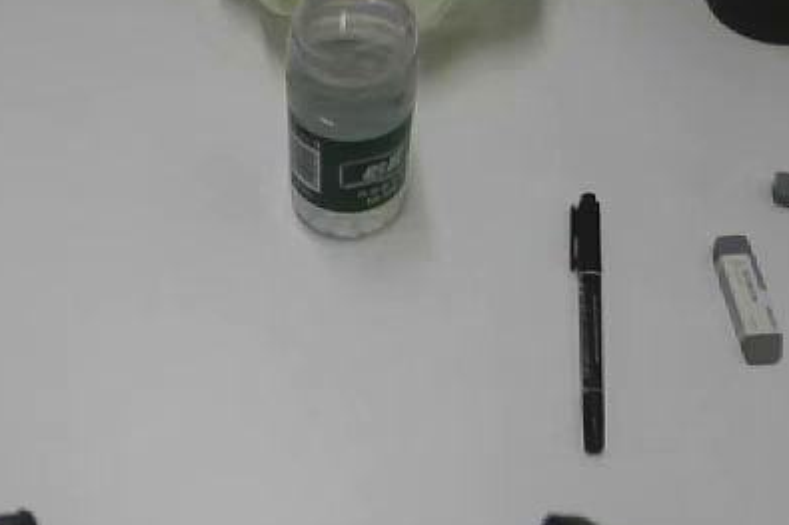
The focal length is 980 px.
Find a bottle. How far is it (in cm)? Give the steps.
Position in the image: (354, 38)
Endpoints: (288, 63), (414, 63)
Size in the image = 414 - 288 = 126 px
Actual size ≈ 5.4 cm
Depth = focal length × actual size / size in the image = 980 × 5.4 / 126 = 42.0 cm
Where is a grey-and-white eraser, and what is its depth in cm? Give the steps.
Position in the image: (742, 278)
Endpoints: (728, 237), (768, 364)
Size in the image = √((768 - 728)² + (364 - 237)²) = 133 px
Actual size ≈ 6.6 cm
Depth = focal length × actual size / size in the image = 980 × 6.6 / 133 = 48.6 cm
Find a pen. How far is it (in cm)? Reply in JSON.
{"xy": [586, 216], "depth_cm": 49.1}
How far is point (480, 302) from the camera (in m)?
0.478
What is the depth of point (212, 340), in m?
0.476
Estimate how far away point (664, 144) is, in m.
0.521
